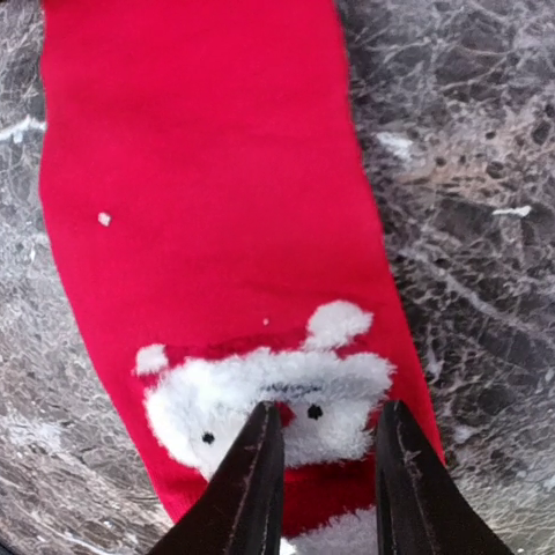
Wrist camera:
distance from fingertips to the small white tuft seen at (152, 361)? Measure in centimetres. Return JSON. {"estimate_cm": 4.5}
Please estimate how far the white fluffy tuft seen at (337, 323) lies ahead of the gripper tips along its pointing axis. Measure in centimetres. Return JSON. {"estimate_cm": 1.2}
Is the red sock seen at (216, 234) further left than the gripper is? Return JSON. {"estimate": true}
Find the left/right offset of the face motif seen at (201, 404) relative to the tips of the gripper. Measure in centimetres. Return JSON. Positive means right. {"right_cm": -3.1}
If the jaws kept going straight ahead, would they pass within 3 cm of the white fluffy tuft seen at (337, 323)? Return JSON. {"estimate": true}
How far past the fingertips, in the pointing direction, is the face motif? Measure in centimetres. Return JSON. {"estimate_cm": 0.6}
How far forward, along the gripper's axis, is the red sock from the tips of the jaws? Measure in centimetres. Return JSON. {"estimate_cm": 2.1}
